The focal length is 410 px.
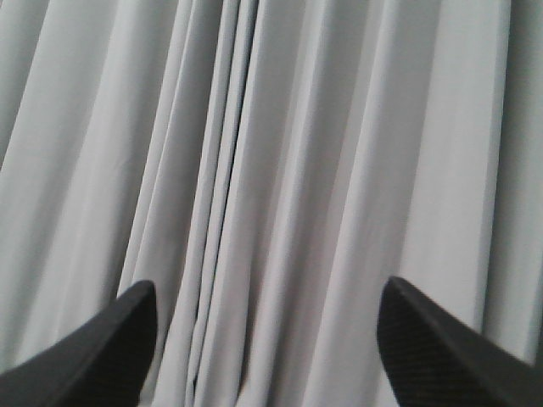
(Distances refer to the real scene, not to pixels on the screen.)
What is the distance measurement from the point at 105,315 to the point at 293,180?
59.1 centimetres

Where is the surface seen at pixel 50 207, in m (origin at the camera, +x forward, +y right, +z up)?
(0.853, -0.457, -0.026)

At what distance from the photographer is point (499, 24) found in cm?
60.6

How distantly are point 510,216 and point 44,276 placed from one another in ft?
2.787

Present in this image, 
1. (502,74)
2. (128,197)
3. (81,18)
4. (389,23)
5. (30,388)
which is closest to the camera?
(30,388)

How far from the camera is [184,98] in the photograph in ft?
2.449

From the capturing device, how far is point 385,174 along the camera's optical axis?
2.178 ft

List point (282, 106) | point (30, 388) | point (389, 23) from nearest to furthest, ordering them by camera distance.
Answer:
point (30, 388), point (389, 23), point (282, 106)

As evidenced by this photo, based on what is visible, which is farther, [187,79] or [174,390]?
[187,79]

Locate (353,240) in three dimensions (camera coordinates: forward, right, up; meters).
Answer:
(0.647, 0.122, -0.072)

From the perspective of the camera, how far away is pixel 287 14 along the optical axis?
28.15 inches

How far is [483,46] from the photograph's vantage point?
0.621 m

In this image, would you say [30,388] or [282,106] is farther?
[282,106]

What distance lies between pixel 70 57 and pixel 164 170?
0.335 metres

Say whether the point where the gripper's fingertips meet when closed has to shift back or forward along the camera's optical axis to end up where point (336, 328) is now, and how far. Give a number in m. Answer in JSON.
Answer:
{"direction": "forward", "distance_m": 0.522}

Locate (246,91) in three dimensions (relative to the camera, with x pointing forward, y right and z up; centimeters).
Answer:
(71.0, -4.8, 17.7)

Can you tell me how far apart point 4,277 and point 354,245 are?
0.683 m

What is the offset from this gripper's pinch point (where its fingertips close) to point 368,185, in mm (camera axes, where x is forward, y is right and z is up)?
(535, 147, 46)

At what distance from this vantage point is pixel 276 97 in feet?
2.374

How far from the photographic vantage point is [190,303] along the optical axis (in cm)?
70.3

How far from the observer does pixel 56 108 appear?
0.850 meters

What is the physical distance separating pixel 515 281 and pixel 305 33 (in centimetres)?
51.4

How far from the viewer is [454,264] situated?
611 mm

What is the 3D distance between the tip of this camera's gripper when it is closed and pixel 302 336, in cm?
59.8

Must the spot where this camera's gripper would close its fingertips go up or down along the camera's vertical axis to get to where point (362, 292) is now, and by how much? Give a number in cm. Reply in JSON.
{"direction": "down", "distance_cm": 12.2}

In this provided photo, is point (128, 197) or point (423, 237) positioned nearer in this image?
point (423, 237)

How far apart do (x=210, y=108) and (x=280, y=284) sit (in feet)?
1.059
